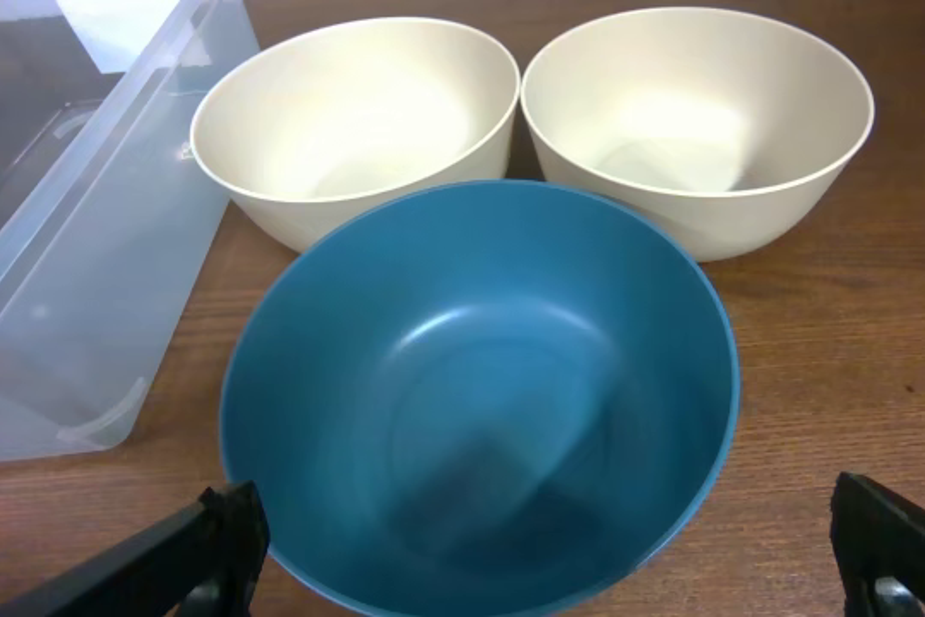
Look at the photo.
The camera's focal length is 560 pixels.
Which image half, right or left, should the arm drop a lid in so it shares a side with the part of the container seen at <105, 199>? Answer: left
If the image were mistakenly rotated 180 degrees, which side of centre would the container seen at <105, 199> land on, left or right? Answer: right
